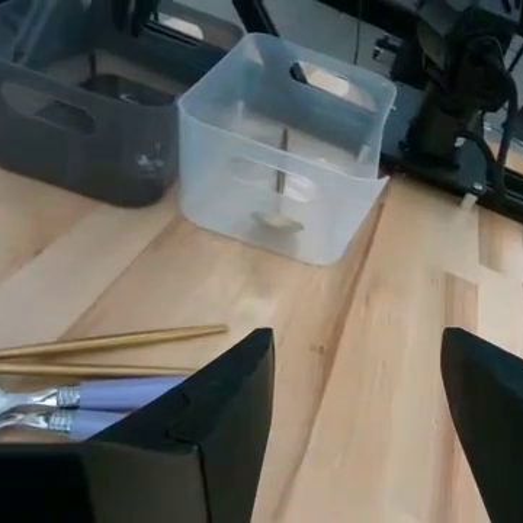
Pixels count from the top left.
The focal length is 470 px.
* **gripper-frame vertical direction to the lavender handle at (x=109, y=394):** down
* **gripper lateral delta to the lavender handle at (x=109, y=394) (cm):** 11.0 left
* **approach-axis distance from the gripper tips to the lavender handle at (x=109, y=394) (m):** 0.088
